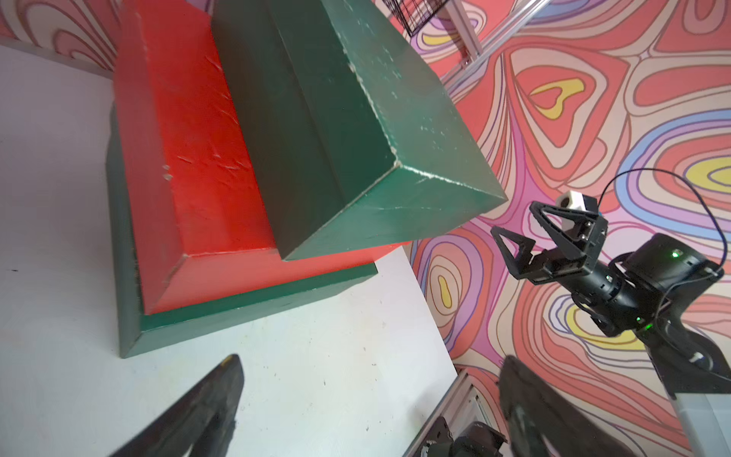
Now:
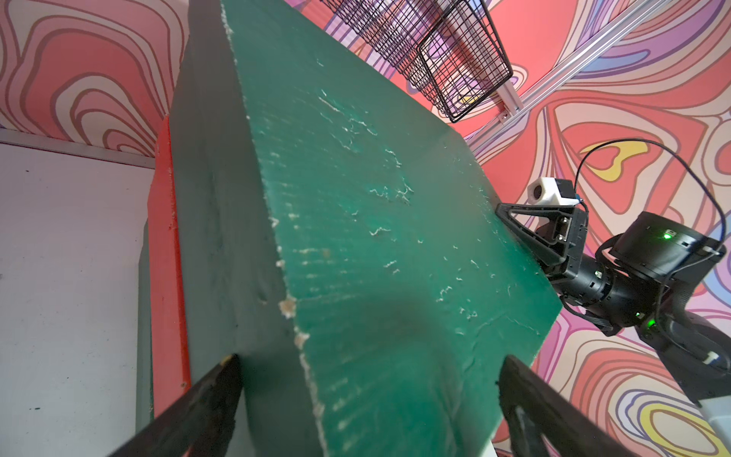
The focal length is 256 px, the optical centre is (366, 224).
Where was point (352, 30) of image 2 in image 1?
out of view
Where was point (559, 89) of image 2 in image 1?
[514, 35]
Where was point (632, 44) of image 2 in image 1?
out of view
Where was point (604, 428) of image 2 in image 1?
[539, 333]
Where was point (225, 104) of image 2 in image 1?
out of view
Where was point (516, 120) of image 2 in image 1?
[477, 65]
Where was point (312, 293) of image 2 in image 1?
moved
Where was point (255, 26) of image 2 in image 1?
out of view
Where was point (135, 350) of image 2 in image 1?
[109, 237]
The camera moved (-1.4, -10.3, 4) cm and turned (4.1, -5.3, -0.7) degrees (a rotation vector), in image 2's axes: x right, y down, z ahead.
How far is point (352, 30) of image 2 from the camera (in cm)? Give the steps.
In image 1: out of view, so can't triangulate
Estimated depth ≈ 39.0 cm
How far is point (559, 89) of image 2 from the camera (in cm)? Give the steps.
In image 1: (514, 35)
Lens distortion: small, but non-square pixels can throw off triangulation
Estimated depth ≈ 63.0 cm
